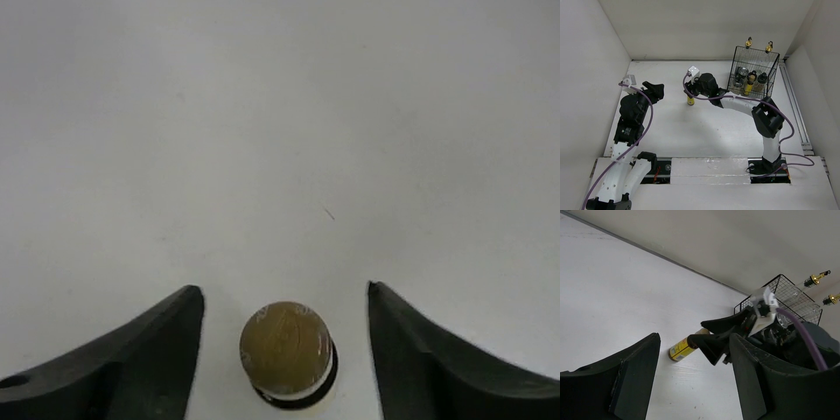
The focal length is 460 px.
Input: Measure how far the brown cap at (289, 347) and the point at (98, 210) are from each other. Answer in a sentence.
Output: A string stretched from the brown cap at (289, 347) to the point at (98, 210) would measure 23.5 centimeters.
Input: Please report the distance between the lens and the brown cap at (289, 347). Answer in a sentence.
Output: The distance between the camera and the brown cap at (289, 347) comes out to 12.9 centimeters.
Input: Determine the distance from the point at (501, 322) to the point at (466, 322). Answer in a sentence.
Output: The actual distance between the point at (501, 322) and the point at (466, 322) is close to 2.1 centimeters.
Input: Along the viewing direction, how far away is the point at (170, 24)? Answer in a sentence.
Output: The distance between the camera and the point at (170, 24) comes out to 38.4 centimeters.
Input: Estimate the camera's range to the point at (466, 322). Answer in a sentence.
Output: The estimated depth of the point at (466, 322) from the camera is 27.3 centimeters.
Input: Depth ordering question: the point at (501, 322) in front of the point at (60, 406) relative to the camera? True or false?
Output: False
